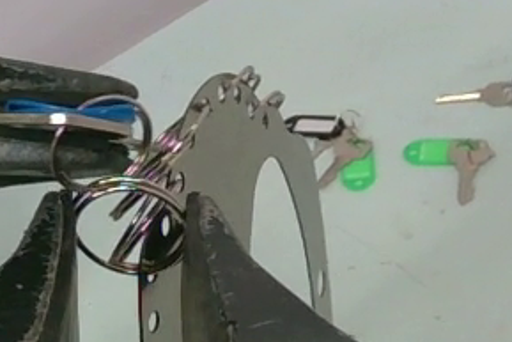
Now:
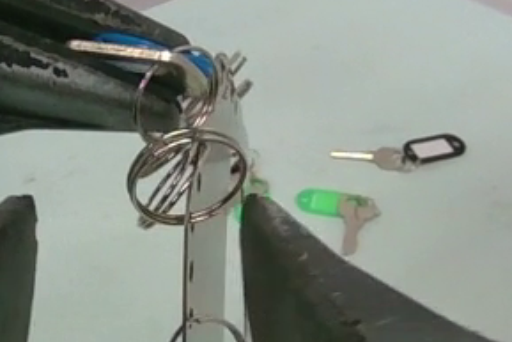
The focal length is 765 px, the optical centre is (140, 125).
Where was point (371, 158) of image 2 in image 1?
[479, 97]
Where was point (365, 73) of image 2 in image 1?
[463, 9]
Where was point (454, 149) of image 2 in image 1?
out of view
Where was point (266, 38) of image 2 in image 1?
out of view
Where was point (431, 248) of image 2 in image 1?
out of view
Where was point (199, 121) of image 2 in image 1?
moved
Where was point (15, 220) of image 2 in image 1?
on the gripper
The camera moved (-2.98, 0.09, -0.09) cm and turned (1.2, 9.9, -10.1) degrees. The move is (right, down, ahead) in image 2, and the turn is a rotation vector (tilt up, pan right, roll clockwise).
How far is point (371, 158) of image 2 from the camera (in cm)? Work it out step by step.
Match in image 1: (479, 97)
Lens distortion: small
Corrected for the turn = (479, 97) rotated by (-1.2, -9.9, 10.1) degrees = (330, 159)
Disparity in x = 330 − 371 = -41 px
Pixels from centre = 330 − 140 = 190 px
Depth = (focal length × move right − pixels from centre × move ahead) ÷ disparity = (765 × (-2.98) − 190 × (-0.09)) ÷ (-41) = (-2279.7 − (-17.1)) ÷ (-41) = -2262.6 ÷ (-41) = 55.2 cm
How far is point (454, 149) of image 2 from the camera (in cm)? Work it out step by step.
Match in image 1: out of view, so can't triangulate
Depth ≈ 55.2 cm
